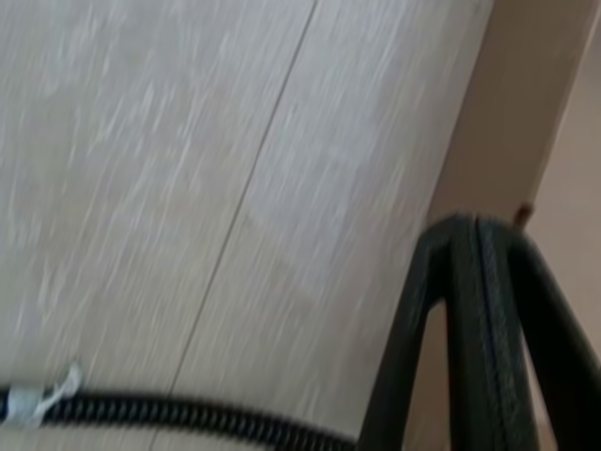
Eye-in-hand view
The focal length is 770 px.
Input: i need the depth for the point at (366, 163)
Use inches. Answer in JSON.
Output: {"estimate_in": 19.0}
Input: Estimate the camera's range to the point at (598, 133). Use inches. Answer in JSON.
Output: {"estimate_in": 19.5}
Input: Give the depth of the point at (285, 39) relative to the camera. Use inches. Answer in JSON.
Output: {"estimate_in": 18.1}
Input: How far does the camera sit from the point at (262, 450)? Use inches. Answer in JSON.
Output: {"estimate_in": 20.1}
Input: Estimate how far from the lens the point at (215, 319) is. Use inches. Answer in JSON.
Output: {"estimate_in": 19.2}
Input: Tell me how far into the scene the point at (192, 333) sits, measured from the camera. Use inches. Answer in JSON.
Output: {"estimate_in": 19.1}
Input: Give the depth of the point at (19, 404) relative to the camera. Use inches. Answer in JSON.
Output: {"estimate_in": 17.9}
